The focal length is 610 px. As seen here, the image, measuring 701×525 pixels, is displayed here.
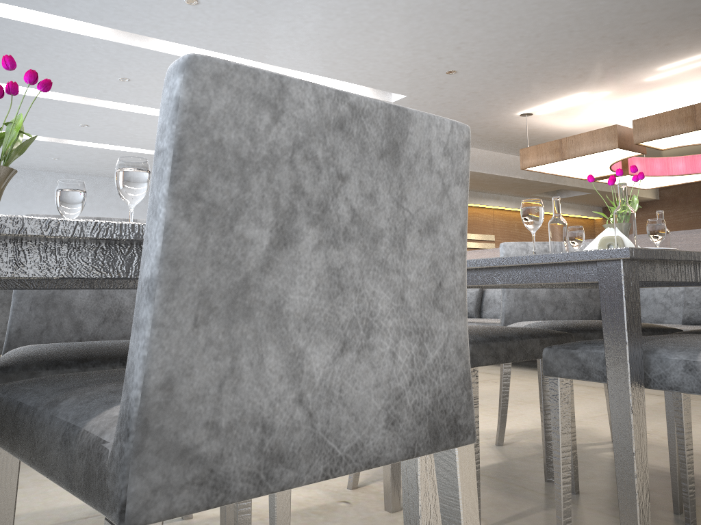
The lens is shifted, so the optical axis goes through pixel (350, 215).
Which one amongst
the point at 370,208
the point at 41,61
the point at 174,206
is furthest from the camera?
the point at 41,61

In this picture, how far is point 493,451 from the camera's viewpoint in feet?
7.10

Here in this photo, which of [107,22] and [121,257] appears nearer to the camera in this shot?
[121,257]

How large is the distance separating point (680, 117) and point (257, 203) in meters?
5.49

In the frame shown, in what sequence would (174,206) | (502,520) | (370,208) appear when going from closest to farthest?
(174,206)
(370,208)
(502,520)

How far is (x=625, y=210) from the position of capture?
4.95 ft

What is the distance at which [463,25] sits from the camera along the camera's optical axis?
4.39 meters

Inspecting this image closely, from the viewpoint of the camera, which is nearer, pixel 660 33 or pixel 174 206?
pixel 174 206

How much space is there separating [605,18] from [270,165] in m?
4.42

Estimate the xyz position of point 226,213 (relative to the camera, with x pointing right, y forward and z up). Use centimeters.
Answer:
(-11, 52, 0)

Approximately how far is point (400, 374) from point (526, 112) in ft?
20.5

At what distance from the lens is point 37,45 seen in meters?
4.65

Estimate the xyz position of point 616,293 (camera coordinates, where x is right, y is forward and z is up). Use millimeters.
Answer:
(473, 1076, -140)

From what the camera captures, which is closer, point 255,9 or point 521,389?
point 521,389

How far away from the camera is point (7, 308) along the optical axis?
6.51ft

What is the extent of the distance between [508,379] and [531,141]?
5.93 metres

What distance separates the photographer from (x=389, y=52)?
486 centimetres

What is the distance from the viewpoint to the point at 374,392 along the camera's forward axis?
62cm

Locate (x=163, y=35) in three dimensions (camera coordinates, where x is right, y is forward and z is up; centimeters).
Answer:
(-140, 451, 134)

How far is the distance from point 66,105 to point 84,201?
221 inches

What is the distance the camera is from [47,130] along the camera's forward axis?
7.01 meters

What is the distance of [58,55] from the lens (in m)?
4.84

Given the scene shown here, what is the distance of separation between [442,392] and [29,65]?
537 centimetres
